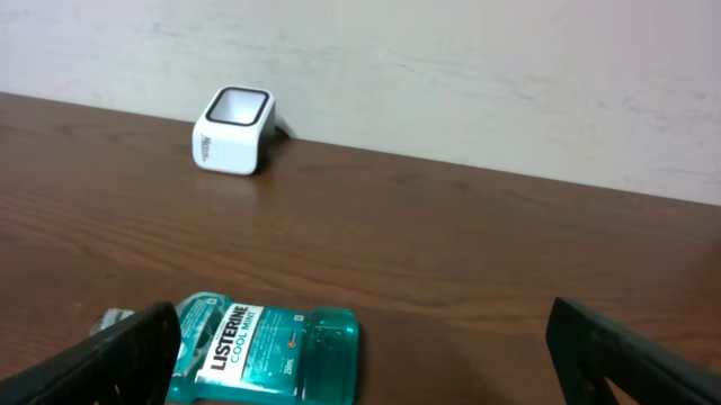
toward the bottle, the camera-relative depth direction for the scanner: closer
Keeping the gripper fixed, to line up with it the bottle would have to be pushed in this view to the right.
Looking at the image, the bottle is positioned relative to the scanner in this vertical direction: down.
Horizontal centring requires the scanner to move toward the right.
